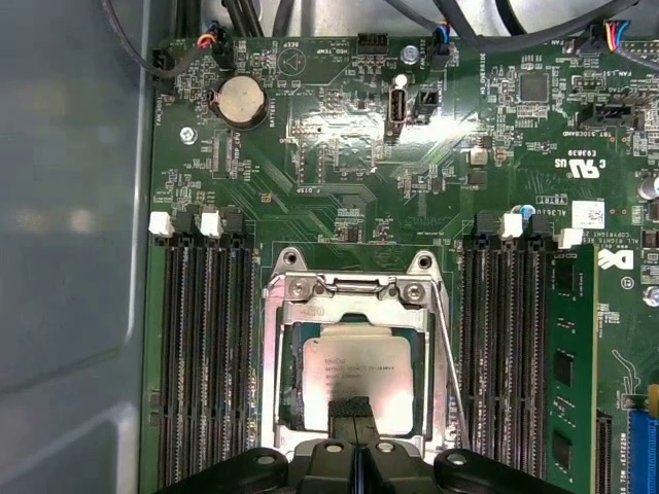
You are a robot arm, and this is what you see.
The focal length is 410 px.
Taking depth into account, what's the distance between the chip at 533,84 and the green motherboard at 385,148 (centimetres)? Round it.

7

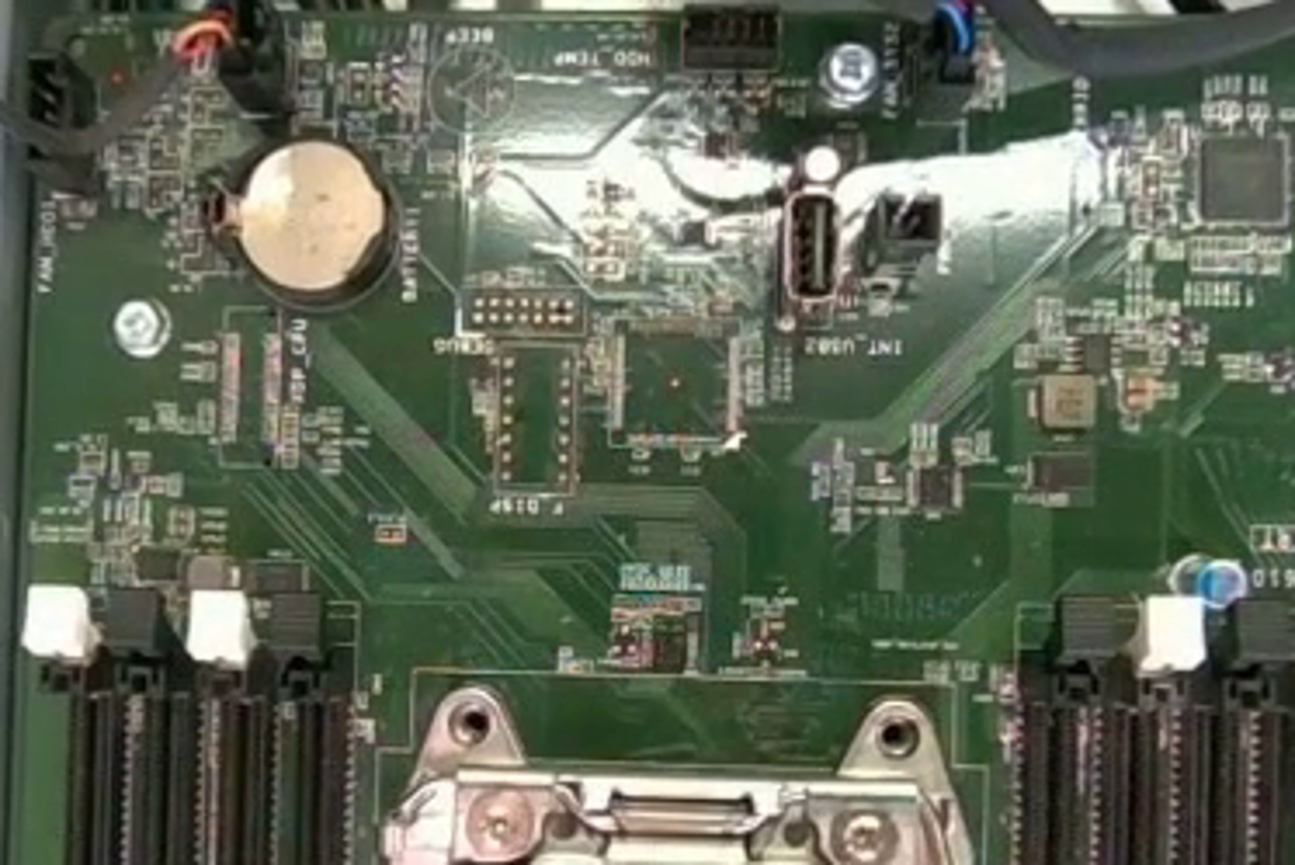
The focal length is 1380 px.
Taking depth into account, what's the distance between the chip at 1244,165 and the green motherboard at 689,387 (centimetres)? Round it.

8

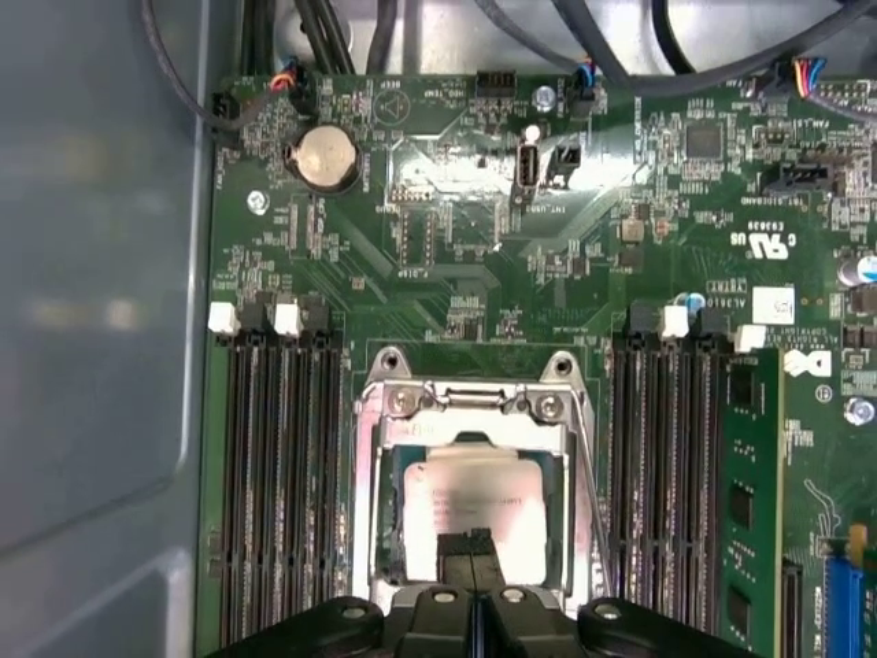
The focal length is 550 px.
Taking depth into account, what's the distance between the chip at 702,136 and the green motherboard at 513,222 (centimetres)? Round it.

7

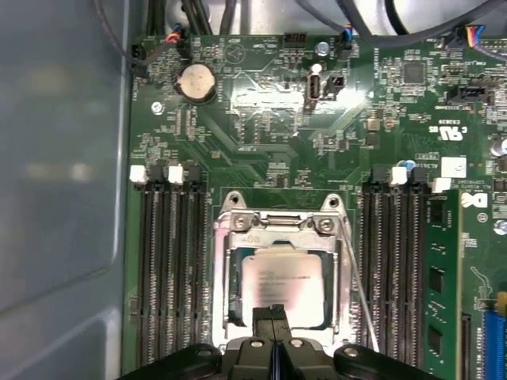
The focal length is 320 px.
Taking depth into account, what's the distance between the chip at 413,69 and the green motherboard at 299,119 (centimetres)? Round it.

7

